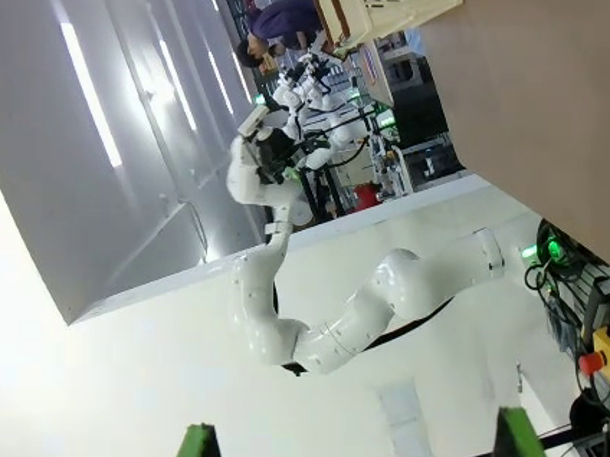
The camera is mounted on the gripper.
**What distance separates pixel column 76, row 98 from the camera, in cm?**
It's 292.8 cm away.

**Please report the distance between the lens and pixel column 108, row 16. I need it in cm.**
Its depth is about 362.7 cm.

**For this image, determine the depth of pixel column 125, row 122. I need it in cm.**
347.4 cm from the camera.

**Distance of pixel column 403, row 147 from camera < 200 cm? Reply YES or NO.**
NO.

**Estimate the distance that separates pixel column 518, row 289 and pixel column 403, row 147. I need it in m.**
Estimated: 1.261 m.

